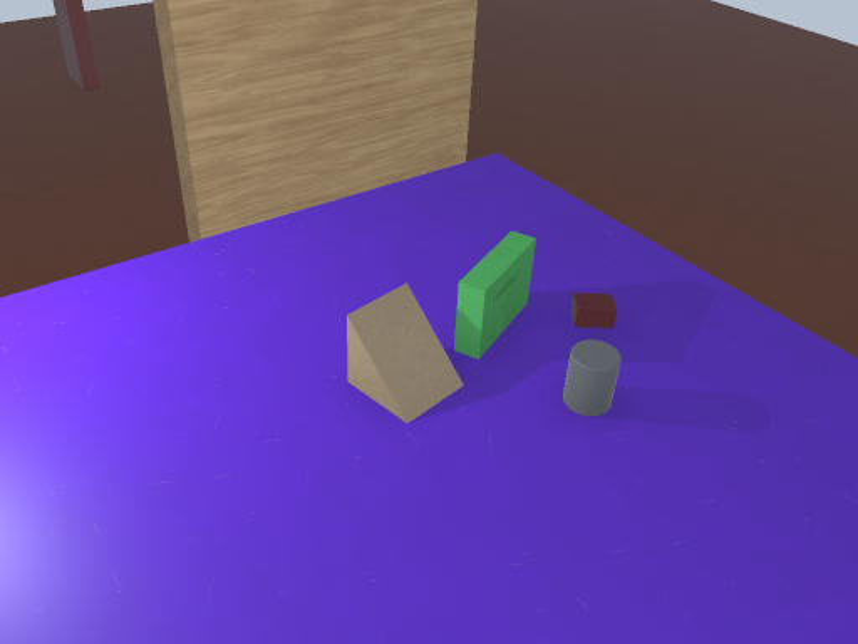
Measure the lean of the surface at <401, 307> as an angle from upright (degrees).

around 45°

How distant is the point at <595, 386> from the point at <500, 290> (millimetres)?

around 153 millimeters

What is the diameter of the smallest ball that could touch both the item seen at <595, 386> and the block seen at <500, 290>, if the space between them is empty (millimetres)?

around 96 millimeters

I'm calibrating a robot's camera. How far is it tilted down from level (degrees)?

around 36°

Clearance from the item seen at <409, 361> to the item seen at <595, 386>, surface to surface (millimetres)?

around 99 millimeters

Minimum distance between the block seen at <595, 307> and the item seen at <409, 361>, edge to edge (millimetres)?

around 163 millimeters

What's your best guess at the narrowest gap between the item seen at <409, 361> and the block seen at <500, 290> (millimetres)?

around 35 millimeters

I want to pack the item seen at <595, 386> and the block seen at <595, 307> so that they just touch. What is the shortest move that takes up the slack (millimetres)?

around 97 millimeters

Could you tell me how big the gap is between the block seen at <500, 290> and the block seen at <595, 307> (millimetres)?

around 50 millimeters

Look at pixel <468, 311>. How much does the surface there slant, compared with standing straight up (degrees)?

around 0°

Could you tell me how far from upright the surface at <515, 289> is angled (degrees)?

around 1°

